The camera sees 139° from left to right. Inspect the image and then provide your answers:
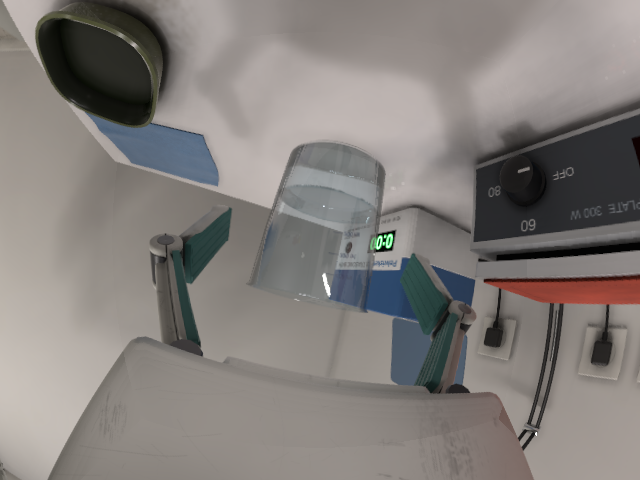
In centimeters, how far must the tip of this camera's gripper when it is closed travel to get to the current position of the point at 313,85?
10.1

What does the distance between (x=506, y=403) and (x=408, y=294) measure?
467 mm

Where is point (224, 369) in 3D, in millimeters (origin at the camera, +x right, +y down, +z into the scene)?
(-19, 26, 47)

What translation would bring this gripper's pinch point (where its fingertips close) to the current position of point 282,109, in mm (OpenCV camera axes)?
(-23, -87, -24)

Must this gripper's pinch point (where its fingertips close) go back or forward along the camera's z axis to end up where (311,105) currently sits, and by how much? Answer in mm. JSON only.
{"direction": "back", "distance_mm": 33}

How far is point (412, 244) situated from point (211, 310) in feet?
2.828

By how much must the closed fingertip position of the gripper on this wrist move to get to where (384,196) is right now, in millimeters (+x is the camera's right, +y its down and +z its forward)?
(62, -49, 74)

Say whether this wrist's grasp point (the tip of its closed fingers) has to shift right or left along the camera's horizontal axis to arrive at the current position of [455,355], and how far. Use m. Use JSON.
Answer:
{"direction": "right", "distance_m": 0.060}

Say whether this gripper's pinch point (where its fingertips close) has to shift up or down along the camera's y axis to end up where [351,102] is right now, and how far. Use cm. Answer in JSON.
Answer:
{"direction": "up", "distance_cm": 8.2}

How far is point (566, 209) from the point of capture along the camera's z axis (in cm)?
8.2

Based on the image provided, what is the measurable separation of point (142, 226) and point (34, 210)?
56.4 centimetres

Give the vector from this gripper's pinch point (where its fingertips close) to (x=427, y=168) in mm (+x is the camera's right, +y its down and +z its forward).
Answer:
(77, -58, 3)

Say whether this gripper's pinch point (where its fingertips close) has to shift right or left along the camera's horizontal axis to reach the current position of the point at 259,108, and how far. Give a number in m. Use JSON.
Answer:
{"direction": "left", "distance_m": 0.039}

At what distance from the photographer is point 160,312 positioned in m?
0.081

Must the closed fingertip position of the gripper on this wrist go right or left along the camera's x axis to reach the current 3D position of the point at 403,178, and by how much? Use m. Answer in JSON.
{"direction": "right", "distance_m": 0.067}

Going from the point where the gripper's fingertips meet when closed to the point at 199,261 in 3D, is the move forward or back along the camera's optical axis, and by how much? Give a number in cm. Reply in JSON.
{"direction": "back", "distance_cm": 4.4}

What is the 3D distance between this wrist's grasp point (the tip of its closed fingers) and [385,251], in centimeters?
11.3

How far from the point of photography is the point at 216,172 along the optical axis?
27.6 cm

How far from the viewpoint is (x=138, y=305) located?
79.3 cm

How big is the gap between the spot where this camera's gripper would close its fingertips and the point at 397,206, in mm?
127
